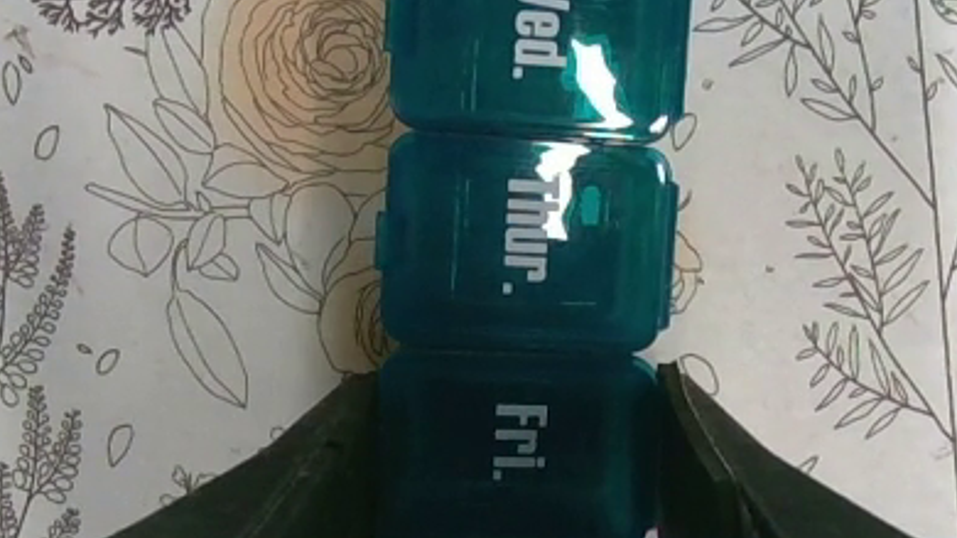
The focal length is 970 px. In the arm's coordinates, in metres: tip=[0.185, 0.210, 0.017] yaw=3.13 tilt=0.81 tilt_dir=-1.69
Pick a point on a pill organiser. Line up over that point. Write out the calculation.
Pill organiser: at (509, 450)
Going straight down, the gripper lands at: (519, 395)
Error right in the image ≈ -0.003 m
Error up in the image ≈ -0.005 m
Image right, in the arm's axes = (cos(yaw), sin(yaw)) = (cos(3.13), sin(3.13)) = (-1.000, 0.012)
Image up, in the arm's axes = (-sin(yaw), cos(yaw)) = (-0.012, -1.000)
Move = error right × image right + error up × image up = -0.003 × (-1.000, 0.012) + (-0.005) × (-0.012, -1.000) = (0.003, 0.005) m
Goal = tip + move = (0.185, 0.210) + (0.003, 0.005) = (0.188, 0.215) m
Length of the move = √(0.003² + 0.005²) = 0.006 m
Already lined up (within 0.02 m)? 0.006 < 0.02, so yes
